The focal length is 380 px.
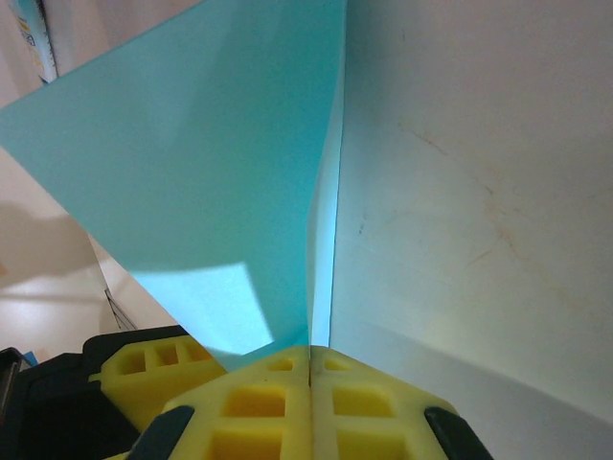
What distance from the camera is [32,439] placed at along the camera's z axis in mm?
114

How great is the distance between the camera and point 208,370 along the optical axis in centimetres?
13.6

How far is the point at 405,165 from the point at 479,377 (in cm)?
5.7

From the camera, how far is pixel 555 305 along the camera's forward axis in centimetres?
7.5

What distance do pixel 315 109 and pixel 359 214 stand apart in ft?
0.104

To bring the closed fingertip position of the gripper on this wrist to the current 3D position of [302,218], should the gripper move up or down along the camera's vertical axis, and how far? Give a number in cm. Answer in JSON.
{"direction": "up", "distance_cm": 3.7}

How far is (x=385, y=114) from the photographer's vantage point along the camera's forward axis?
89 mm

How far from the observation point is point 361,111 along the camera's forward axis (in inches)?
3.71

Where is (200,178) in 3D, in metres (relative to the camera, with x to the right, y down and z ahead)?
(-0.027, -0.013, 0.098)

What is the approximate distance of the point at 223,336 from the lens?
0.380 ft

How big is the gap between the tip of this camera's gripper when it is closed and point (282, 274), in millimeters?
28

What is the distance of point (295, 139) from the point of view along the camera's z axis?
0.097 m

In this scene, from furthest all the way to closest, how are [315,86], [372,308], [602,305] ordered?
1. [372,308]
2. [315,86]
3. [602,305]

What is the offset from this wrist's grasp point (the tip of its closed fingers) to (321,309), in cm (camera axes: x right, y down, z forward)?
(0.4, -0.7, 3.5)

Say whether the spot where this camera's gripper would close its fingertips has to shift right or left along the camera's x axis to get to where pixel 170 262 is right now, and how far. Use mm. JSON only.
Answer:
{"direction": "left", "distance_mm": 38}

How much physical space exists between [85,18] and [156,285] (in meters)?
0.213

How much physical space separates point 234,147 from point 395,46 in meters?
0.044

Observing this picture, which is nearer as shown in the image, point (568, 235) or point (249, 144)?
point (568, 235)

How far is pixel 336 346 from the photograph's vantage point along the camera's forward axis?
5.60 inches

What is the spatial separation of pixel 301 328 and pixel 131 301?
16.79 inches

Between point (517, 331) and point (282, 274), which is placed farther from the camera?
point (282, 274)

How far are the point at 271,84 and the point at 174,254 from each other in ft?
0.169

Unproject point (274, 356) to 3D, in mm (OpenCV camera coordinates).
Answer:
(-7, 28, 83)

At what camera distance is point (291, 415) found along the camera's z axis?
61 mm

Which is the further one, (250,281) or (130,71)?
(250,281)

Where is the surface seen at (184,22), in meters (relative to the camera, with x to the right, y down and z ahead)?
(-0.027, -0.047, 0.085)

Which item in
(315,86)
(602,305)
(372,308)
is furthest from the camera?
(372,308)
